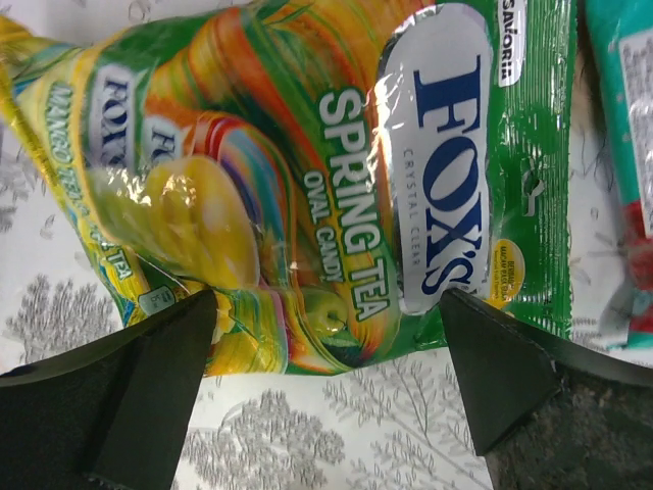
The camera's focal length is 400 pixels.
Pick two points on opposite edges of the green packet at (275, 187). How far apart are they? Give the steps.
Actual size: about 15.7 cm
Edges: (51, 187), (566, 187)
Size in pixels = 566 - 51 = 515 px
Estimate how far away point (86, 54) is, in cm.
10.4
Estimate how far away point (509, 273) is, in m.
0.13
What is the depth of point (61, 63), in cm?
10.5
